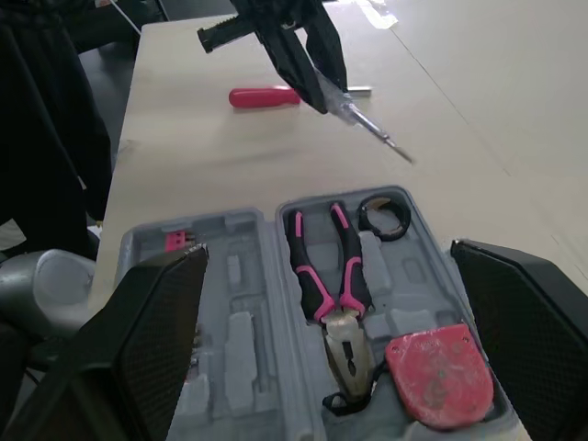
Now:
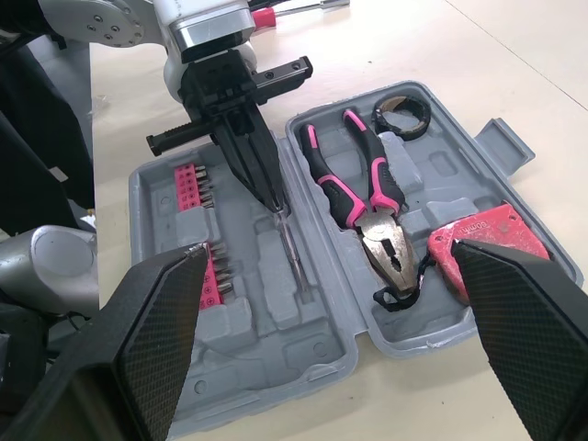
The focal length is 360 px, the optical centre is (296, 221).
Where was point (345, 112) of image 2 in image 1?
[333, 206]
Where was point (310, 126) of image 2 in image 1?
[299, 213]
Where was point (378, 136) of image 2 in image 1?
[359, 235]
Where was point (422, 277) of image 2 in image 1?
[375, 383]
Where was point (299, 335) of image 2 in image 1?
[250, 424]
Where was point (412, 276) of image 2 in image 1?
[364, 382]
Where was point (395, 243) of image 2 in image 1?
[354, 346]
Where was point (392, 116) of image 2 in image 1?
[376, 215]
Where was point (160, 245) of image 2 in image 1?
hidden
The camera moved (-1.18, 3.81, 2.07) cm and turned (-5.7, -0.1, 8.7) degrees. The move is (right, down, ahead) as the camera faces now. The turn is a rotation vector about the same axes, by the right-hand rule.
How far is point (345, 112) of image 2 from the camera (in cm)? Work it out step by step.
In image 1: (333, 206)
Lens distortion: small
Corrected for the turn = (333, 206) rotated by (5.7, 0.1, -8.7) degrees = (329, 164)
Disparity in y = 164 - 112 = 52 px
Pixels from centre = 164 - 221 = -57 px
Depth = (focal length × move down - pixels from centre × move ahead) / disparity = (360 × 3.81 - (-57) × 2.07) / 52 = (1371.6 - (-117.99)) / 52 = 1489.59 / 52 = 28.6 cm
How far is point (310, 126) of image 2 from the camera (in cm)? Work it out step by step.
In image 1: (299, 213)
Lens distortion: small
Corrected for the turn = (299, 213) rotated by (5.7, 0.1, -8.7) degrees = (296, 177)
Disparity in y = 177 - 126 = 51 px
Pixels from centre = 177 - 221 = -44 px
Depth = (focal length × move down - pixels from centre × move ahead) / disparity = (360 × 3.81 - (-44) × 2.07) / 51 = (1371.6 - (-91.08)) / 51 = 1462.68 / 51 = 28.7 cm
